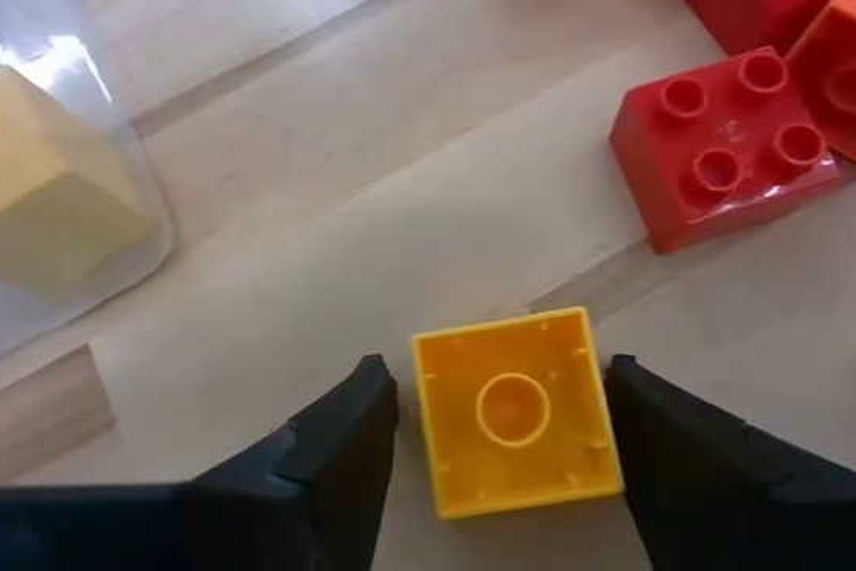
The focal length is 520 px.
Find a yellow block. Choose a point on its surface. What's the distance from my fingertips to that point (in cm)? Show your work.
Where the fingertips would meet: pixel (502, 380), depth ~ 11.0 cm
Yellow block: pixel (515, 411), depth ~ 8.9 cm
Ahead = object depth - fingertip depth = 8.9 - 11.0 = -2.1 cm
Right of the fingertips ~ 0.1 cm
Down from the fingertips ~ 0.2 cm
Straight-line distance = sqrt(ahead**2 + right**2 + down**2) = sqrt((-2.1)**2 + 0.1**2 + 0.2**2) = 2.1 cm
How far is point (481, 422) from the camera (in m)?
0.087
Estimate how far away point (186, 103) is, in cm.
13.4
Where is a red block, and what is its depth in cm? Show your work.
Position in the image: (723, 156)
Edge pixels: (695, 69), (747, 226)
Apparent size = sqrt((747 - 695)**2 + (226 - 69)**2) = 165 px
True size ~ 3.3 cm
Distance from the camera = focal length * true size / apparent size = 520 * 3.3 / 165 = 10.4 cm
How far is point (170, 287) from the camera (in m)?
0.123
